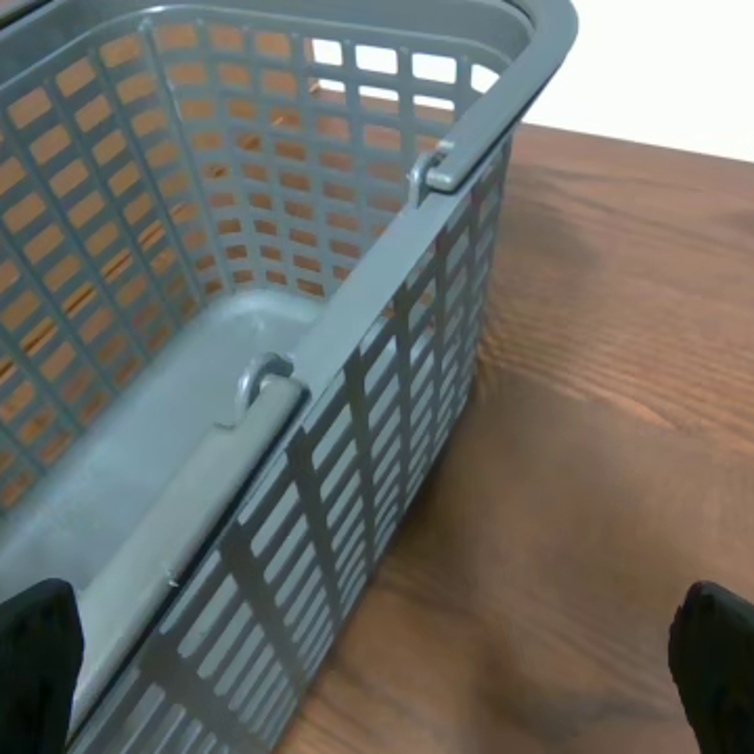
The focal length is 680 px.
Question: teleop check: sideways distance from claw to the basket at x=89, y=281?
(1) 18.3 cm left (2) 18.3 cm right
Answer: 1

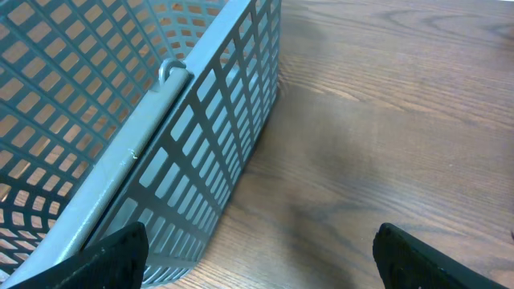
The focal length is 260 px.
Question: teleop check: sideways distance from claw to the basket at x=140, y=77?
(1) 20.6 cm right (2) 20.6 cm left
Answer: 2

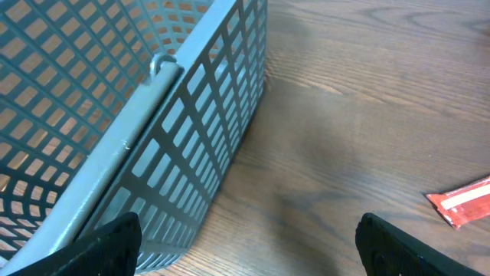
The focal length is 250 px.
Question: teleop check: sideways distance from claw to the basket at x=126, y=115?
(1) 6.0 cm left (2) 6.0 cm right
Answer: 1

